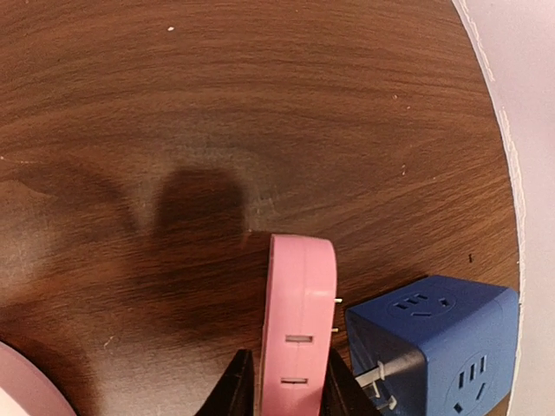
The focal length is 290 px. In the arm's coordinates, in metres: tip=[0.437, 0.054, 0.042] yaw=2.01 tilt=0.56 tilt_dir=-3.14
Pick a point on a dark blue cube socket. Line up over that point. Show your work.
Dark blue cube socket: pixel (434, 347)
Where the gripper would land: (286, 363)
Offset right in the image: about 0.043 m
Offset up in the image: about 0.006 m
Image right, in the arm's axes = (cos(yaw), sin(yaw)) = (cos(2.01), sin(2.01)) = (-0.425, 0.905)
Image up, in the arm's axes = (-sin(yaw), cos(yaw)) = (-0.905, -0.425)
Move = offset right * image right + offset up * image up = 0.043 * (-0.425, 0.905) + 0.006 * (-0.905, -0.425) = (-0.024, 0.036) m
Target = tip + move = (0.437, 0.054) + (-0.024, 0.036) = (0.413, 0.090) m
Distance to move = sqrt((-0.024)^2 + 0.036^2) = 0.043 m
Lined up before moving (within 0.02 m)? 0.043 >= 0.02, so no
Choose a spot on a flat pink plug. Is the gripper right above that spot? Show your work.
Flat pink plug: pixel (297, 321)
Where the gripper would land: (286, 363)
Offset right in the image: about -0.003 m
Offset up in the image: about 0.024 m
Image right, in the arm's axes = (cos(yaw), sin(yaw)) = (cos(2.01), sin(2.01)) = (-0.425, 0.905)
Image up, in the arm's axes = (-sin(yaw), cos(yaw)) = (-0.905, -0.425)
Move = offset right * image right + offset up * image up = -0.003 * (-0.425, 0.905) + 0.024 * (-0.905, -0.425) = (-0.020, -0.013) m
Target = tip + move = (0.437, 0.054) + (-0.020, -0.013) = (0.417, 0.041) m
Distance to move = sqrt((-0.020)^2 + (-0.013)^2) = 0.024 m
Lined up (within 0.02 m)? 0.024 >= 0.02, so no
